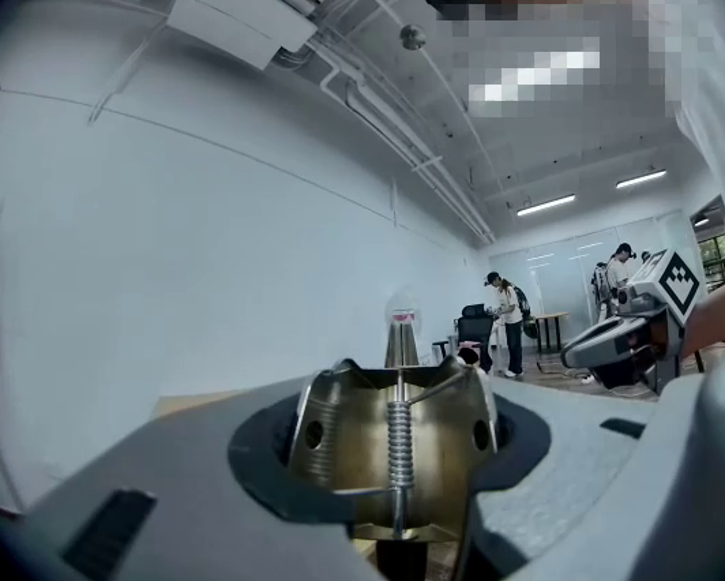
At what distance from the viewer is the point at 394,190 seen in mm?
2360

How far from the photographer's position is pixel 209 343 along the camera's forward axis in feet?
2.983

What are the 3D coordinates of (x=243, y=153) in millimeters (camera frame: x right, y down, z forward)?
(-802, -862, 1088)

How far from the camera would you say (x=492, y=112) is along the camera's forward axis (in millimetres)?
2036

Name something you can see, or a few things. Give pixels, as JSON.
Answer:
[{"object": "coil spring", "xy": [394, 434]}]

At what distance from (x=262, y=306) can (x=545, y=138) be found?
5003 mm

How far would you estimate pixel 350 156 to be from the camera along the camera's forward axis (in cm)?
185.5

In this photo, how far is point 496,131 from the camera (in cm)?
240.8

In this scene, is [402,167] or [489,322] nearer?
[489,322]

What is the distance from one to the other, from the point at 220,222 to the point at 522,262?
19.998ft

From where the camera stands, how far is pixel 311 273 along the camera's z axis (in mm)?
1400

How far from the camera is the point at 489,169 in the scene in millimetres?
3420

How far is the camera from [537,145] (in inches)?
99.06

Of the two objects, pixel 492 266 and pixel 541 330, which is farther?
pixel 492 266

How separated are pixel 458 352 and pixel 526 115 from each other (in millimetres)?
3778

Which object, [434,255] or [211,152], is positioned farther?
[434,255]

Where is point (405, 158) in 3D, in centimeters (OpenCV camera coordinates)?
(45.1, -145.4, 196.6)

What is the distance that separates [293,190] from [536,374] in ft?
13.004
